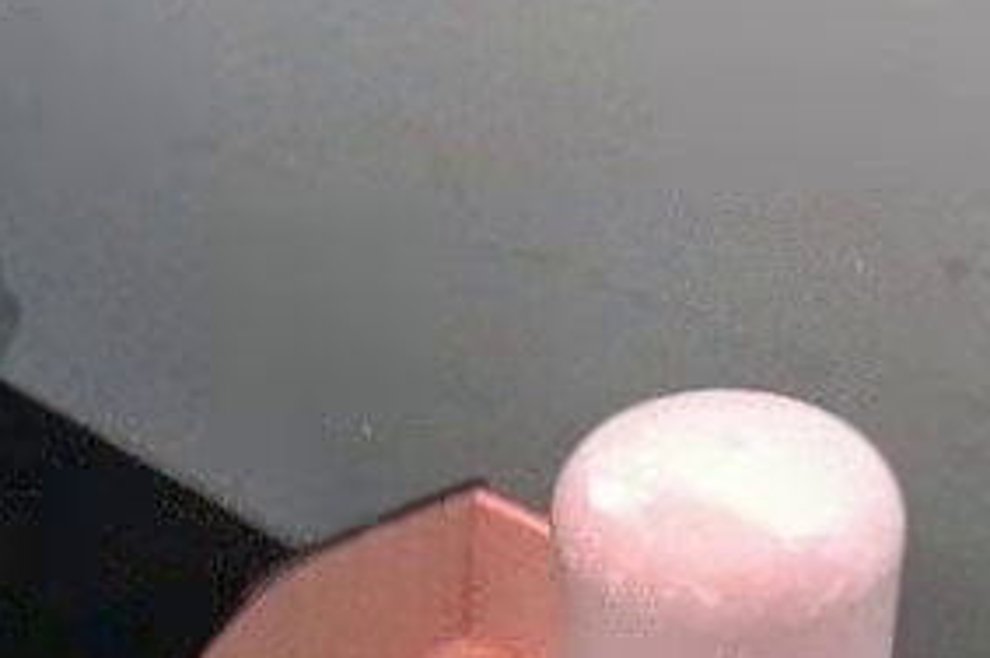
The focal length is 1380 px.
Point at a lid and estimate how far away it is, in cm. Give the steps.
Pixel: (722, 523)
Edges: (564, 589), (897, 589)
Apparent size = 897 − 564 = 333 px
Actual size ≈ 3.0 cm
Depth = focal length × actual size / apparent size = 1380 × 3.0 / 333 = 12.4 cm
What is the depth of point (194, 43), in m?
0.63
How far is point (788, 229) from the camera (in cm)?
45.4
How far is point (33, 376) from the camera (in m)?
0.81
